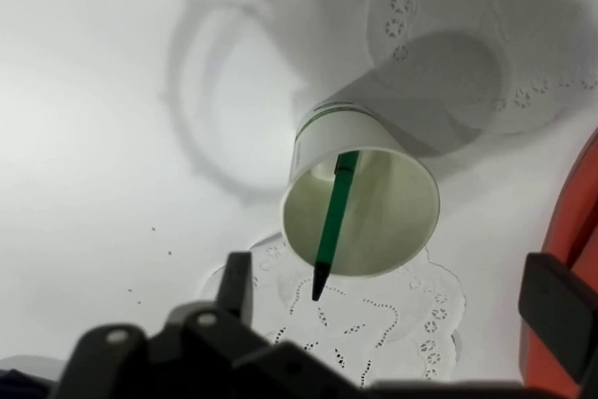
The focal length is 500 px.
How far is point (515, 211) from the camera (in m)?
0.411
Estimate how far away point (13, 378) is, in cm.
46.5
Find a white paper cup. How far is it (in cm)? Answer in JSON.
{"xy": [389, 217], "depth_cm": 29.9}
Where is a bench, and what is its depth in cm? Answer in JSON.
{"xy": [41, 152], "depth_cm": 35.9}
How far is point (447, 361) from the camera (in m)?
0.484
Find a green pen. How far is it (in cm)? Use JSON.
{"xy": [333, 218], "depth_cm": 28.4}
